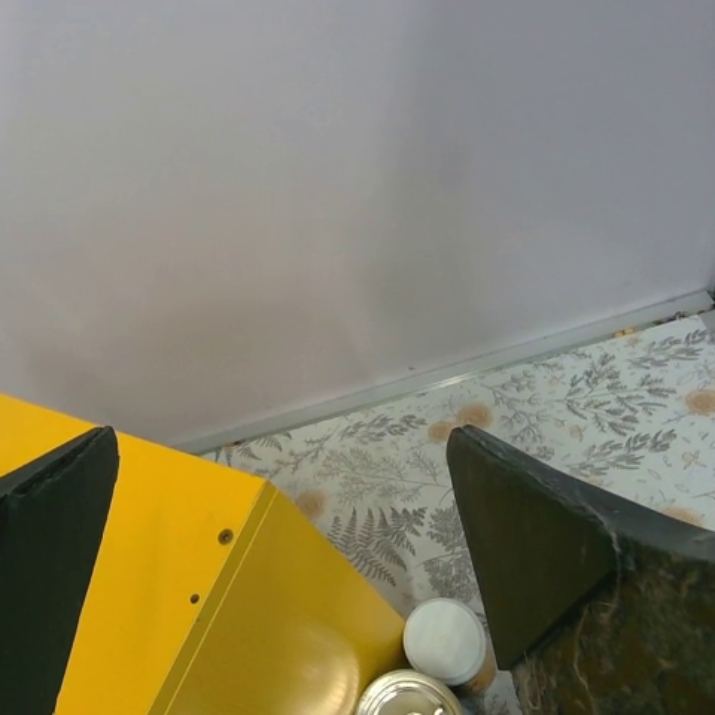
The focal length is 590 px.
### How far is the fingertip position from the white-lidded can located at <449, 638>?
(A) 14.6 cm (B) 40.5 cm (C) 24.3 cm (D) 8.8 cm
B

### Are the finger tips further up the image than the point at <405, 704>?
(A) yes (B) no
A

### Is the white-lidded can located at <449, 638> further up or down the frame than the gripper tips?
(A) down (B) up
A

